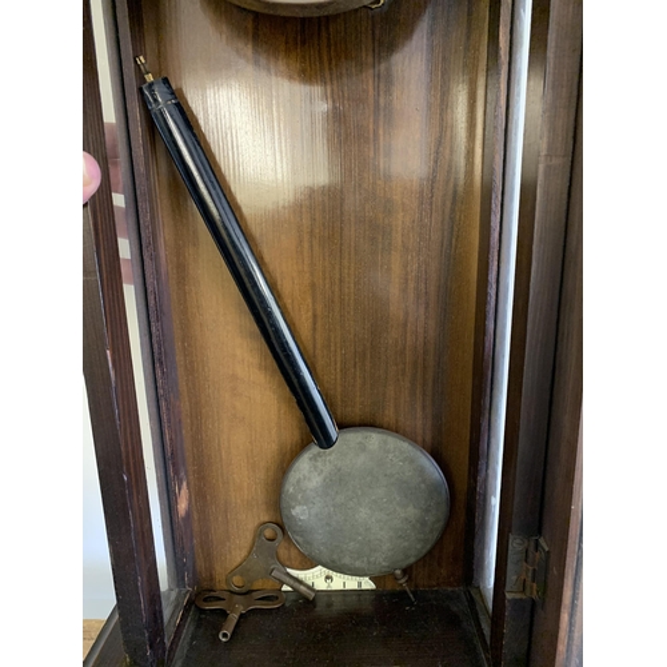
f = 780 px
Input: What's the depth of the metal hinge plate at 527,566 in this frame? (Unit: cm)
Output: Approximately 49.8 centimetres.
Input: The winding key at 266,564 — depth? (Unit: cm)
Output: Approximately 60.4 centimetres.
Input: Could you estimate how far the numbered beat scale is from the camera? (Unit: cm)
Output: Approximately 60.9 centimetres.
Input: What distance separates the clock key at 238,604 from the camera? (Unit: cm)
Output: Approximately 59.0 centimetres.
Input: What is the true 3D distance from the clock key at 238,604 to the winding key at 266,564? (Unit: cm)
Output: Approximately 3.6 centimetres.
